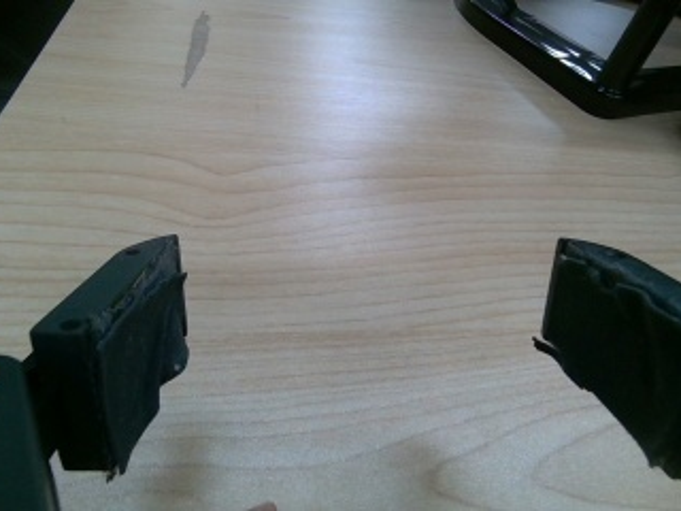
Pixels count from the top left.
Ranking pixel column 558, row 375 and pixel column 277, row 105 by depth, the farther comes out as pixel column 277, row 105.
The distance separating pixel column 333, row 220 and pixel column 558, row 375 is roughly 9.0 centimeters.
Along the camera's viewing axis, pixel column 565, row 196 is 20.5 centimeters out.
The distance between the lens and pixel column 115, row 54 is 23.0 centimeters.
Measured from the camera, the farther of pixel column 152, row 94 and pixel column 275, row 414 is pixel column 152, row 94.
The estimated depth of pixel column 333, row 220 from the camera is 17.2 centimeters.
